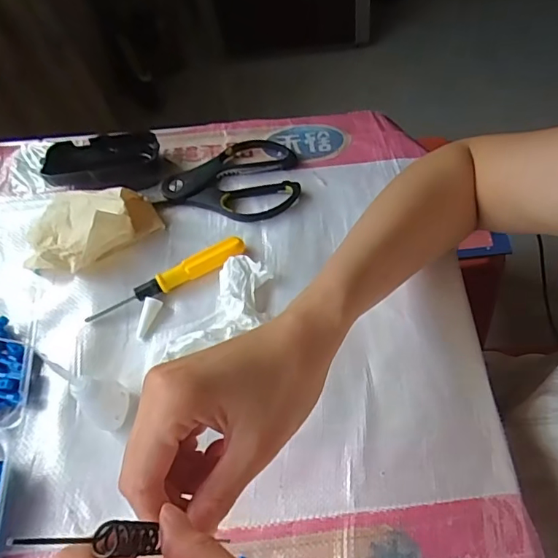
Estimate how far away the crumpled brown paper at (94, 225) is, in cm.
44.6
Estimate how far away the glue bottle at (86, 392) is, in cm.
34.6
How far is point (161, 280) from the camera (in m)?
0.426
